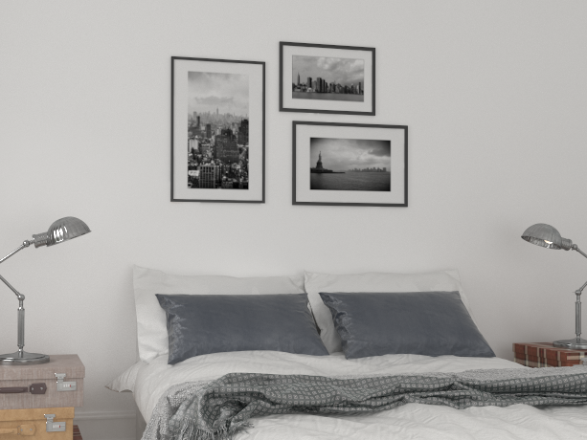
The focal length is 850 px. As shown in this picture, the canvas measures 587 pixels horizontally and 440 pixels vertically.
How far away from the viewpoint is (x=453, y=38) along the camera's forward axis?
5285 mm

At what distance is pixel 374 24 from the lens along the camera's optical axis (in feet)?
16.8

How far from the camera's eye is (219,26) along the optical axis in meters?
4.83

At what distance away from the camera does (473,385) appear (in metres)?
3.19

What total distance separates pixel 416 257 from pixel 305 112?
43.1 inches

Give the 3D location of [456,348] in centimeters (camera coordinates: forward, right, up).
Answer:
(444, 84, -67)

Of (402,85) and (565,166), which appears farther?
(565,166)

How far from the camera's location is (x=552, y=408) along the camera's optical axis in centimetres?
320

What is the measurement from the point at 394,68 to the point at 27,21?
213 cm

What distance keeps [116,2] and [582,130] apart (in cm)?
300

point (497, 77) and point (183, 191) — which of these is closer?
point (183, 191)

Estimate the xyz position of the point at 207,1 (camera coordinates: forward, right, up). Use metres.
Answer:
(4.81, -0.49, 1.23)

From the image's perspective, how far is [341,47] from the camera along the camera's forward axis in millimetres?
5040

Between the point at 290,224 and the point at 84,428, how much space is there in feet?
5.31

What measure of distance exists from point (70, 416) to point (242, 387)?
133 cm

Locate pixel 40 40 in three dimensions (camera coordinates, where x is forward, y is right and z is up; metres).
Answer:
(4.51, -1.36, 0.97)

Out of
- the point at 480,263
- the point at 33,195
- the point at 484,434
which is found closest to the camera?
the point at 484,434

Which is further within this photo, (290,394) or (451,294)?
(451,294)

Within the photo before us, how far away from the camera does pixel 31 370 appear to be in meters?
3.74

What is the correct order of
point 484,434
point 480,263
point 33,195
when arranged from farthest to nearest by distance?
point 480,263
point 33,195
point 484,434

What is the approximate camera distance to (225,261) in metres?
4.78

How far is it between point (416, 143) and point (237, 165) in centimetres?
112

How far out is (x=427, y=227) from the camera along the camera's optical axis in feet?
17.0
